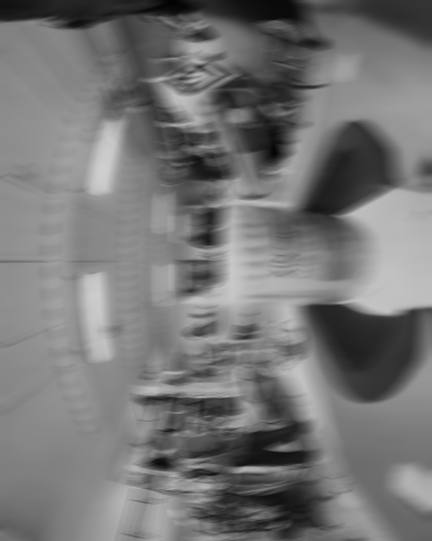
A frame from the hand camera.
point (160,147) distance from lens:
3.78 meters
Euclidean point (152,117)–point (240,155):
4.25 meters
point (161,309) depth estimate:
5.00 meters
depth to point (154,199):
4.70 meters
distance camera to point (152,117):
2.65 meters
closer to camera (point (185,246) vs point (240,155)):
point (240,155)
